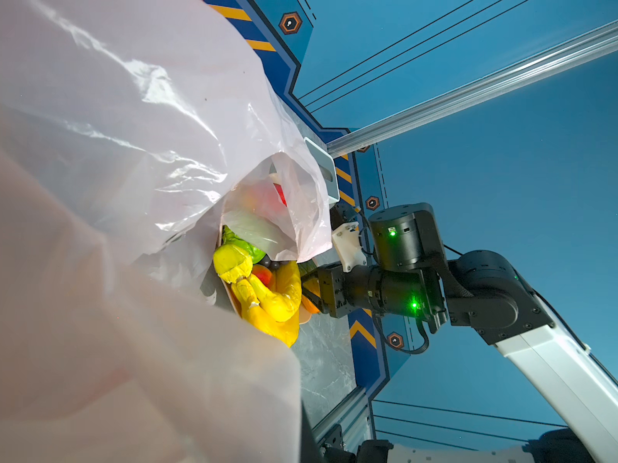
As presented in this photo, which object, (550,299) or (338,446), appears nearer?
(338,446)

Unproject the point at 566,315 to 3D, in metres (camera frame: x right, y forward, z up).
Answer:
(0.553, 0.647, -0.170)

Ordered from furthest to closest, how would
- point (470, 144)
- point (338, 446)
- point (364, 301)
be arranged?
point (470, 144)
point (338, 446)
point (364, 301)

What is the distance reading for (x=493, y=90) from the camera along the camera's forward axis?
2.464 ft

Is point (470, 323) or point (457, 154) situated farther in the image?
point (457, 154)

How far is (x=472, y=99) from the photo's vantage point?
77.1cm

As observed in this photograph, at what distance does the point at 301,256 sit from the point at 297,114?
23.05 inches

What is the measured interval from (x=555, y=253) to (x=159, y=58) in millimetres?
848

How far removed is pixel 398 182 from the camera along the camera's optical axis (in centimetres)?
85.0

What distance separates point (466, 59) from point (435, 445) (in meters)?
0.907

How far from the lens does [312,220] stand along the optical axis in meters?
0.274

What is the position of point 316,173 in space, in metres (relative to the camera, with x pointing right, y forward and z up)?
(0.005, 0.245, 0.051)

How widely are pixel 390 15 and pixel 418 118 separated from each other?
0.338 meters

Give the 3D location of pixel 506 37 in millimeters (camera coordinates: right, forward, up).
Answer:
(442, 644, 412)

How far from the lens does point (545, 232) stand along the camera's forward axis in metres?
0.683

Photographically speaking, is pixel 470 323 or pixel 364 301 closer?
pixel 470 323

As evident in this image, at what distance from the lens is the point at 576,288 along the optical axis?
647 mm

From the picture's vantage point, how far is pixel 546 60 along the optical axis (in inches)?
27.43

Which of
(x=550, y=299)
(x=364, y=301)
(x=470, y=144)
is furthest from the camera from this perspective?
(x=470, y=144)

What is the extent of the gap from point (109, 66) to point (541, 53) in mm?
944

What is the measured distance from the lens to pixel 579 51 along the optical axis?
67.4cm

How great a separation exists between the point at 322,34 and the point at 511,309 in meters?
0.562

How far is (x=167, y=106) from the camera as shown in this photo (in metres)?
0.097
